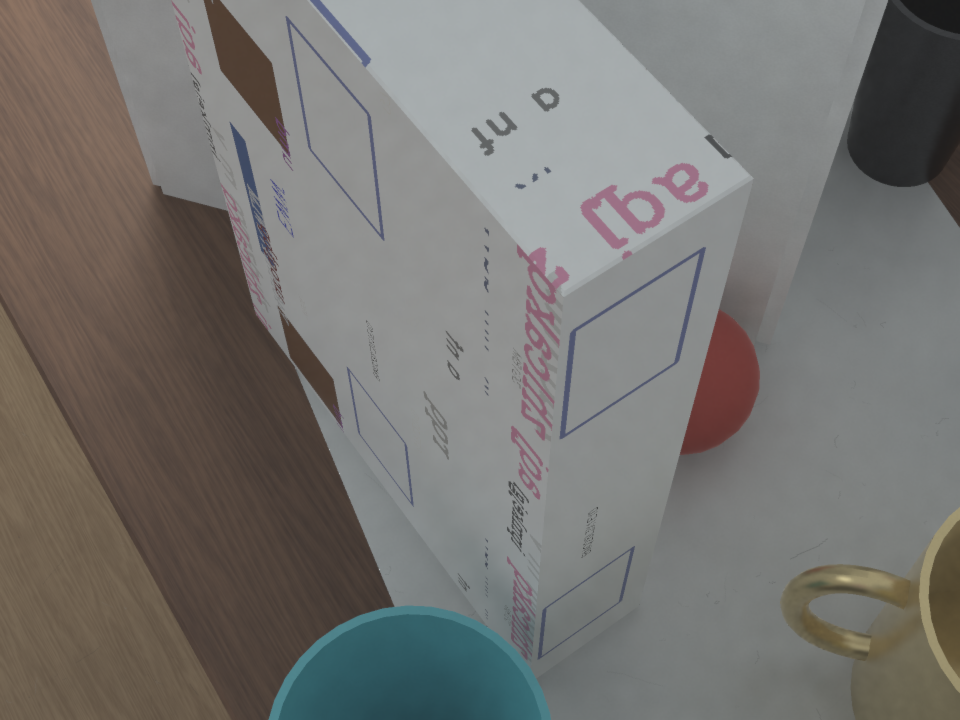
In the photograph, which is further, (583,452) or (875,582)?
(875,582)

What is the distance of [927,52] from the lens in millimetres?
585

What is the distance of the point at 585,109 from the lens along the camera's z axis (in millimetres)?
337

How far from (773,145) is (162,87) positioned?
0.813 feet

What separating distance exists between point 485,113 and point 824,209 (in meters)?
0.365

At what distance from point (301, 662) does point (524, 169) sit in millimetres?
217

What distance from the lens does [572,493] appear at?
41.9 centimetres

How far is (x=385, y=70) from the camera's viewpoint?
34.3cm

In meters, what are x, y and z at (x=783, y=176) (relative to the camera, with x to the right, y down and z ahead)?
(0.108, -0.065, 0.528)

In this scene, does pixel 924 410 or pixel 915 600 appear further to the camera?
pixel 924 410

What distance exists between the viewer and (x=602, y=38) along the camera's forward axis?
0.347 metres

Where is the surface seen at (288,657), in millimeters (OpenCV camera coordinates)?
(-74, 114, 569)

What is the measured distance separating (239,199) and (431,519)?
138 millimetres

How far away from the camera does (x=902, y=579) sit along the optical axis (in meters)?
0.491

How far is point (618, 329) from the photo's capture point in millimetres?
347

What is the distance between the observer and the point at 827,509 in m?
0.597

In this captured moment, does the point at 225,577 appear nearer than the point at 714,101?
No
